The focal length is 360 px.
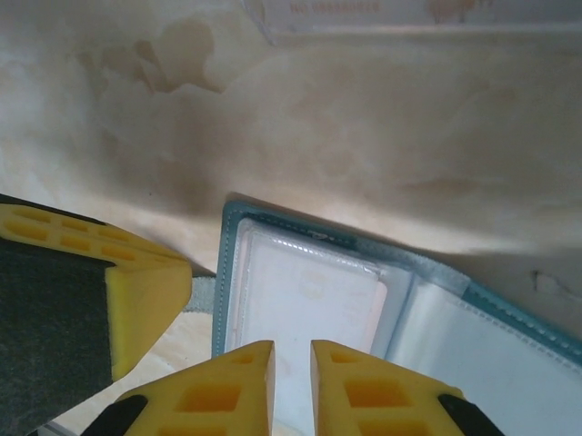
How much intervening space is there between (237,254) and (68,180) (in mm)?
114

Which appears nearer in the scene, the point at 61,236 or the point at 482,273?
the point at 61,236

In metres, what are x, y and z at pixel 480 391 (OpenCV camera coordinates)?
(0.068, 0.061, 0.127)

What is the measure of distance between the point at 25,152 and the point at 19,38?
6.0cm

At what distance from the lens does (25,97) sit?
0.188 metres

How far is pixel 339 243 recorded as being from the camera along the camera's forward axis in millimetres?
137

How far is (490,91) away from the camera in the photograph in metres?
0.107

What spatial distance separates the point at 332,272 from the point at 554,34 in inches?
3.80

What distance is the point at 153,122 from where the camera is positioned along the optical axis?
15.9 centimetres

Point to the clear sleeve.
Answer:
(250, 241)

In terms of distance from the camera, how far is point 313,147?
13.4 cm

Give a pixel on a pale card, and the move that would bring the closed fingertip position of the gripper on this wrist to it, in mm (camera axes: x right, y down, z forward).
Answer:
(314, 291), offset (8, -9, 44)

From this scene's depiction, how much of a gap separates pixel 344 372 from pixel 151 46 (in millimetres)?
146

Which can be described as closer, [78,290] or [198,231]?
[78,290]

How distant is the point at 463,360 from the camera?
124 mm

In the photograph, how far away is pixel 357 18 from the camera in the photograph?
0.114 meters

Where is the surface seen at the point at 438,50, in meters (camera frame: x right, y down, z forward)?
(0.045, -0.053, 0.109)

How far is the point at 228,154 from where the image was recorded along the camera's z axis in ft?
0.490

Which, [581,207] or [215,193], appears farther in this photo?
[215,193]

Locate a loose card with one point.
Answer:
(382,11)
